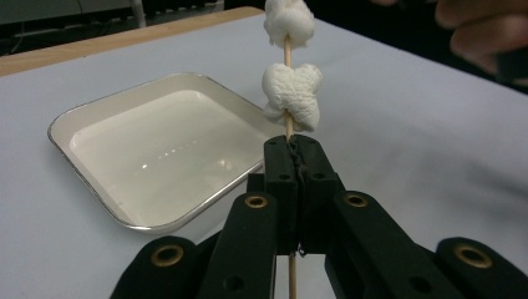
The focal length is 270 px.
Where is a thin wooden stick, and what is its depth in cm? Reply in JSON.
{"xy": [288, 118], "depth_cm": 12.0}
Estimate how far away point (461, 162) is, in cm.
26.1
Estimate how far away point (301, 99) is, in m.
0.116
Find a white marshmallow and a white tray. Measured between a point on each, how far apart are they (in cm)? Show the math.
White marshmallow: at (290, 85), depth ≈ 11.9 cm
White tray: at (160, 143), depth ≈ 23.4 cm
Offset across the image ≈ 10.4 cm
Depth offset = 23.4 - 11.9 = 11.5 cm
Straight-line distance = √(offset across the image² + depth offset²) = √(10.4² + 11.5²) = 15.5 cm
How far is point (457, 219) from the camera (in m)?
0.210
